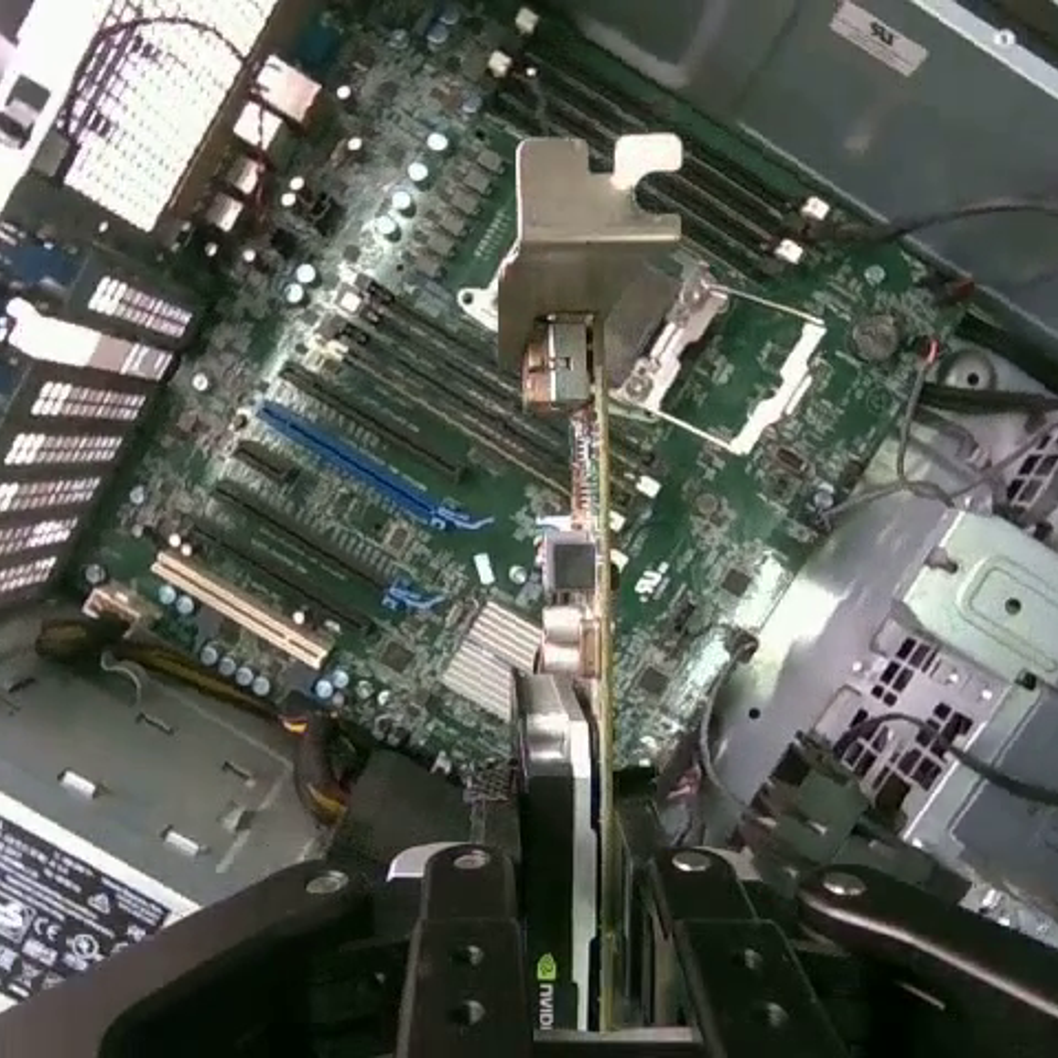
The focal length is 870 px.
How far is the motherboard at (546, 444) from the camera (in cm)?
38.0
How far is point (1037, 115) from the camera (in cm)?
25.0
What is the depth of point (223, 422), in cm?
38.7
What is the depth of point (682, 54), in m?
0.34
